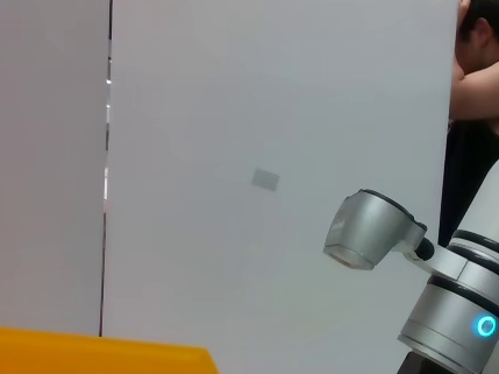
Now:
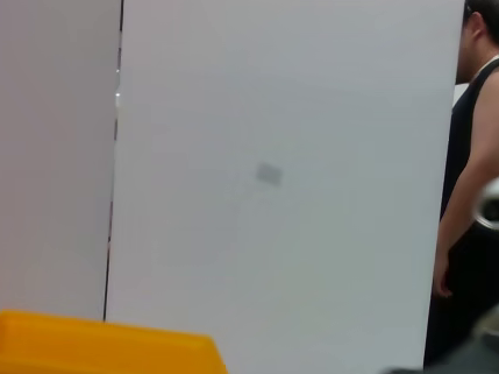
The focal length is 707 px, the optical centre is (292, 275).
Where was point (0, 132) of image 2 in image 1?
out of view
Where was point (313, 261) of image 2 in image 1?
[312, 267]
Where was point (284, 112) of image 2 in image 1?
[278, 116]
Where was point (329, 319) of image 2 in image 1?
[330, 326]
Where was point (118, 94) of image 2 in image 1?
[108, 106]
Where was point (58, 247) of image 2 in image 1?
[50, 261]
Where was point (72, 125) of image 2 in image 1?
[62, 135]
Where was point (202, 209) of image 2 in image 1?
[198, 217]
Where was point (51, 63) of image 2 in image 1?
[38, 73]
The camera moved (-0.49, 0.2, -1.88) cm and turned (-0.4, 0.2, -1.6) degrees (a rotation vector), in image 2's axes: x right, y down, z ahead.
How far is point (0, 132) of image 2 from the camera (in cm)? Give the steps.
In image 1: out of view, so can't triangulate
Depth ≈ 66.7 cm
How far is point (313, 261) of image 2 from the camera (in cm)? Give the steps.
In image 1: (312, 267)
Lens distortion: small
Corrected for the turn = (312, 267) rotated by (0.4, -0.2, 1.6) degrees = (310, 263)
Parallax in x = 310 - 313 = -3 px, too small to triangulate
Depth ≈ 84.7 cm
